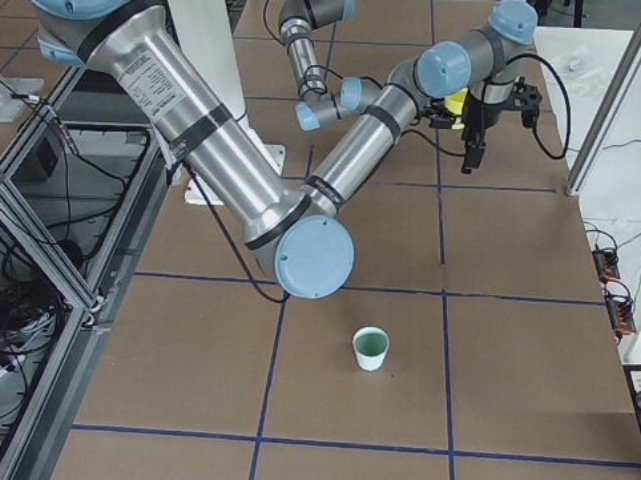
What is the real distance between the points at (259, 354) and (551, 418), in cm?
65.7
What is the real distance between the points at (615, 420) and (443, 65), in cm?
80.1
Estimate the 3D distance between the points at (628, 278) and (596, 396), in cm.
48.8
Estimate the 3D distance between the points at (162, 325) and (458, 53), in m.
0.871
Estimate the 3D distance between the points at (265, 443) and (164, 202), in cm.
78.8
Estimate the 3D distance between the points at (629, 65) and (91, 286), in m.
2.092
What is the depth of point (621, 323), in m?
1.274
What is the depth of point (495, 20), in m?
0.759
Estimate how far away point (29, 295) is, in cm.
204.7
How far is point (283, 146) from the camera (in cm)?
155.1
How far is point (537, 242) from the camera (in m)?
1.338
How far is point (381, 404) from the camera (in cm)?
106.5
